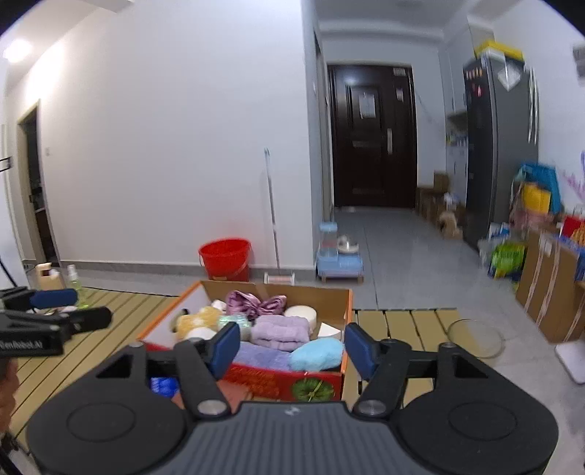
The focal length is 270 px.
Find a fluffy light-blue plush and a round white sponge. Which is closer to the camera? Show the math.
Fluffy light-blue plush: at (317, 353), depth: about 36.6 cm
Round white sponge: at (299, 314), depth: about 50.1 cm
Depths: 36.6 < 50.1
Answer: fluffy light-blue plush
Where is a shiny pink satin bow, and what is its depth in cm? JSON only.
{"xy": [256, 302], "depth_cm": 53.5}
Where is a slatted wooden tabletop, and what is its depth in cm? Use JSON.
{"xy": [100, 351], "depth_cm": 44.0}
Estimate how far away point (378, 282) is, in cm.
174.0
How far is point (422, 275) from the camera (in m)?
1.775
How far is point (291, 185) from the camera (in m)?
1.579
